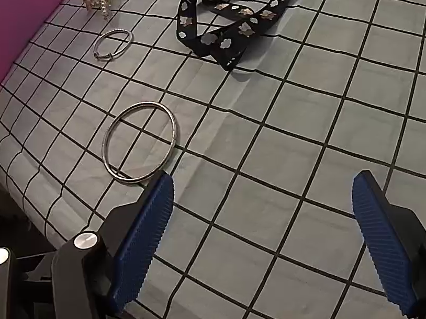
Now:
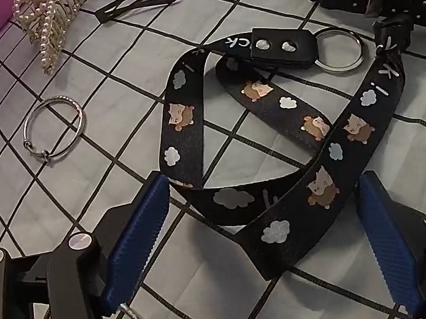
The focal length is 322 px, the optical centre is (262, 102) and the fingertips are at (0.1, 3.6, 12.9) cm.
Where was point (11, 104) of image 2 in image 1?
[78, 43]
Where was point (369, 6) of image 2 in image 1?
out of view
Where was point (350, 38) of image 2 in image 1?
out of view
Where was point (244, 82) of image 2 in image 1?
[216, 4]
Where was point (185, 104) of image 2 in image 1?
[187, 16]
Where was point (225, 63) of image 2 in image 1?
out of view
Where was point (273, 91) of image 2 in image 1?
[229, 5]
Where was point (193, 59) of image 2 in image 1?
out of view
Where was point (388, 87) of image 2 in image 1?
out of view
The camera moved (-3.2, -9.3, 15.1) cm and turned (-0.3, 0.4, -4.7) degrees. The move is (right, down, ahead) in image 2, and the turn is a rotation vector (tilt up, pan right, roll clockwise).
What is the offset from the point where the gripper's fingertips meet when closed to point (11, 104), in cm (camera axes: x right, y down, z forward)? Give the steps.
Match in image 1: (78, 43)
Lens distortion: too large to triangulate
Depth ≈ 18.5 cm
Right of the camera ≈ -18.6 cm
Down from the camera ≈ 0.2 cm
From the fingertips = (right, down, depth) - fingertips = (-18.6, 0.2, 18.5) - (0.1, 3.6, 12.9) = (-18.7, -3.4, 5.6) cm
Is that point where the fingertips would close? no
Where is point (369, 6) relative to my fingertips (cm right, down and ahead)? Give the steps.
Match in image 1: out of view, so can't triangulate
Depth ≈ 14.9 cm
Right of the camera ≈ 5.3 cm
Down from the camera ≈ -4.8 cm
From the fingertips = (right, down, depth) - fingertips = (5.3, -4.8, 14.9) - (0.1, 3.6, 12.9) = (5.2, -8.4, 2.0) cm
Is that point where the fingertips would close? no
